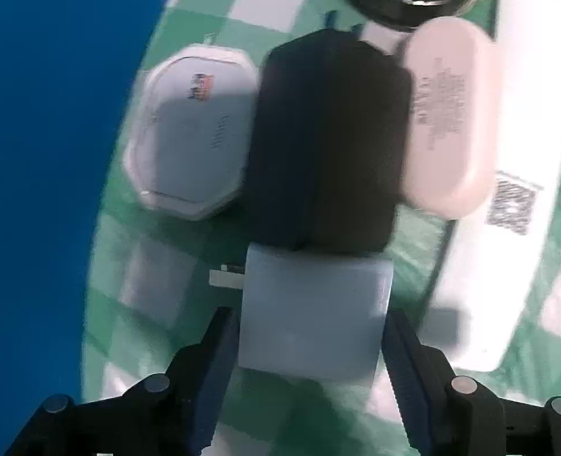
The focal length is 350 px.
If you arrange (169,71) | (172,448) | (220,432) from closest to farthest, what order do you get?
(172,448), (169,71), (220,432)

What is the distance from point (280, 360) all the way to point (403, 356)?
41 millimetres

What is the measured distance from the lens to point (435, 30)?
3.96 inches

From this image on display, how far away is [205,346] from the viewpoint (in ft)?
0.306

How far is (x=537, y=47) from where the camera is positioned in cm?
10.4

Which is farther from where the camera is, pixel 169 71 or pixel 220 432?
pixel 220 432

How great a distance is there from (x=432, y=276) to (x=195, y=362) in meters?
0.093

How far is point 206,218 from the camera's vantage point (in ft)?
0.464

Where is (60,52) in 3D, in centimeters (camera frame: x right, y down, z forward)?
(-7.9, -6.1, 9.7)

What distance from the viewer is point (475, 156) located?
0.098 metres

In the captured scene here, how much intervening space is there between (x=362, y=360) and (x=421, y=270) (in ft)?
0.145

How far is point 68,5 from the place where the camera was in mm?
88

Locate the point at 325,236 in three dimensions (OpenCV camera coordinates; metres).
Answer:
(0.012, 0.002, 0.096)

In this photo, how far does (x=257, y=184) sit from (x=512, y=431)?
0.331 ft

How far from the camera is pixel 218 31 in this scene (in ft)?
0.446

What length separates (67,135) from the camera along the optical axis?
0.118m

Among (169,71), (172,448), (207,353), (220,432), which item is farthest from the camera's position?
(220,432)

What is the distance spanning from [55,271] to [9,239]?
3.3 centimetres

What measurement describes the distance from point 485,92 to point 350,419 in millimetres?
139

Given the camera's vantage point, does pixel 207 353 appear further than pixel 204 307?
No

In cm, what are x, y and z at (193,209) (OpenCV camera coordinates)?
(-3.2, -0.7, 12.8)

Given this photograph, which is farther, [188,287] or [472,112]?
[188,287]

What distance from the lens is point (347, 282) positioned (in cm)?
10.6
